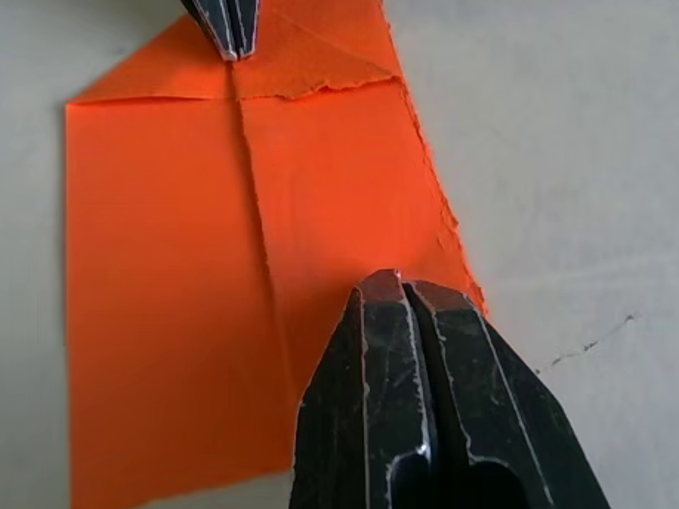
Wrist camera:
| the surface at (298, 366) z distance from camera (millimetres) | 101 |
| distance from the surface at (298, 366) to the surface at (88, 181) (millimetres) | 56 |
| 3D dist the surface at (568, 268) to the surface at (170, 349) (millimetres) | 76 |
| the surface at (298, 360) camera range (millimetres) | 101 |
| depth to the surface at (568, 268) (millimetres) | 112 |
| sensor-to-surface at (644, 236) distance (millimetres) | 117 |
